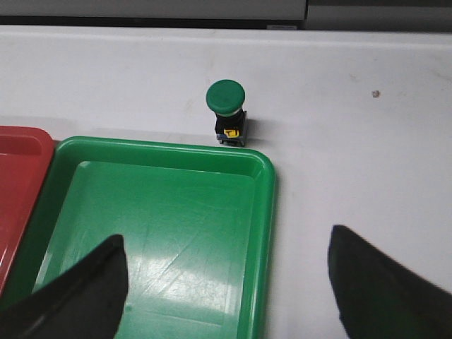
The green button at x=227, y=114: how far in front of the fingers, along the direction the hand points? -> around 22.9 centimeters
